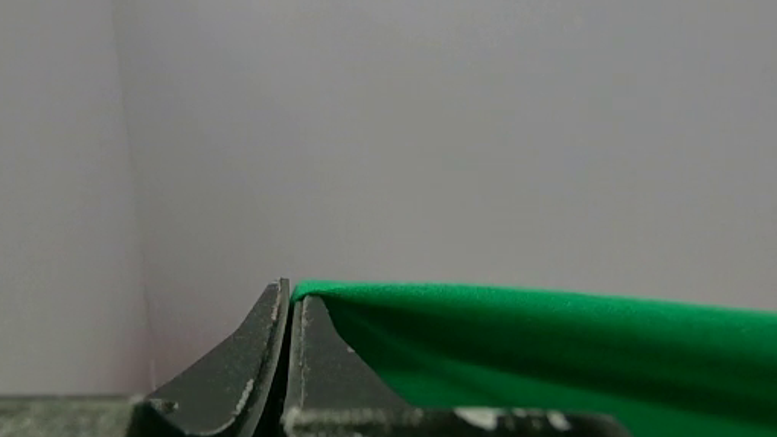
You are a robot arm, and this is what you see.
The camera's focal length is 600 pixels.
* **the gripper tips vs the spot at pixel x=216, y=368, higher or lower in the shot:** higher
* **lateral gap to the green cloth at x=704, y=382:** 9.9 centimeters to the right
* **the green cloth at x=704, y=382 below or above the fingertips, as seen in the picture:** below
